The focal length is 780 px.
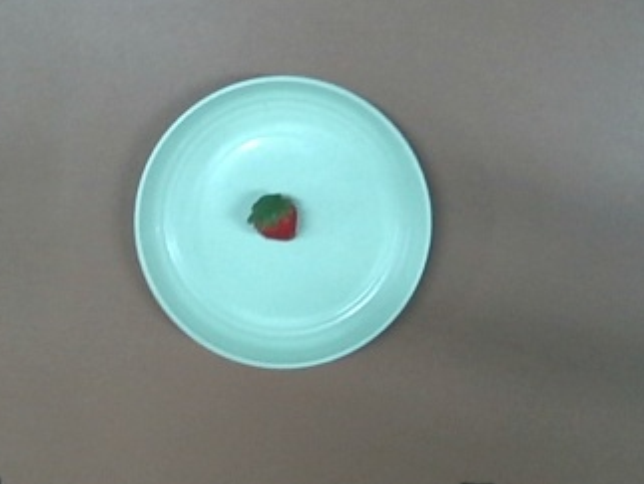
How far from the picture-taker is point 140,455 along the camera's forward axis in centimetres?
57.4

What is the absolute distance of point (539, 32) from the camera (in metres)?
0.52

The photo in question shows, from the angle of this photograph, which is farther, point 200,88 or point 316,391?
point 316,391

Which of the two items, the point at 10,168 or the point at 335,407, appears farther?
the point at 335,407

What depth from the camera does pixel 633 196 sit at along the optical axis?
541 millimetres

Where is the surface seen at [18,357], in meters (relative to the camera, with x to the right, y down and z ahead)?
(-0.224, 0.085, 0.558)

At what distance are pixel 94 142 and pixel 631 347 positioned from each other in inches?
15.97

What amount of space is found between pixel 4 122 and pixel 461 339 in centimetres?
35.6

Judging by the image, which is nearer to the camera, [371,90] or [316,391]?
[371,90]

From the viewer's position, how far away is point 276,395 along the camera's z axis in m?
0.57

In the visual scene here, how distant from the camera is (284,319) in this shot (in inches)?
21.51

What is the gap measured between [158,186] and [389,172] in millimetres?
156

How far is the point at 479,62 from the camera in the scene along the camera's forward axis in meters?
0.52

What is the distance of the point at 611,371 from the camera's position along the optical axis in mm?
565

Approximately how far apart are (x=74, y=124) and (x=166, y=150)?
0.237ft

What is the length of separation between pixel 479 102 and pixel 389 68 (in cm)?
6.5

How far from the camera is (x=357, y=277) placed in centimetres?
54.1

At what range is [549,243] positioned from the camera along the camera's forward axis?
54.6cm

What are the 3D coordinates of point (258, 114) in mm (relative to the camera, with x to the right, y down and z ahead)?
(-43, -86, 519)

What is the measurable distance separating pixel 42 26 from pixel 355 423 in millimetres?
357

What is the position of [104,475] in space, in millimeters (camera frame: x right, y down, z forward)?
(-165, 177, 577)
